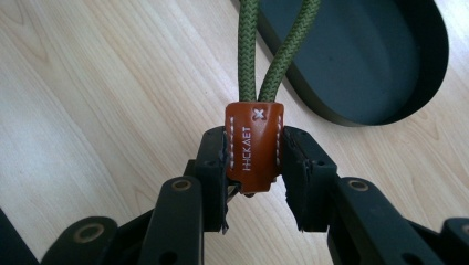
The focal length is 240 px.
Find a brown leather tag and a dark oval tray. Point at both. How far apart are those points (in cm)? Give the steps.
Brown leather tag: at (252, 118), depth ≈ 9.1 cm
Dark oval tray: at (365, 74), depth ≈ 24.9 cm
Gap across the image ≈ 14.1 cm
Depth gap = 24.9 − 9.1 = 15.8 cm
Total distance = √(gap across the image² + depth gap²) = √(14.1² + 15.8²) = 21.2 cm
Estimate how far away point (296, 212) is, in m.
0.083
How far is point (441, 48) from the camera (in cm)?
23.3
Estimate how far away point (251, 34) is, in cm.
8.9
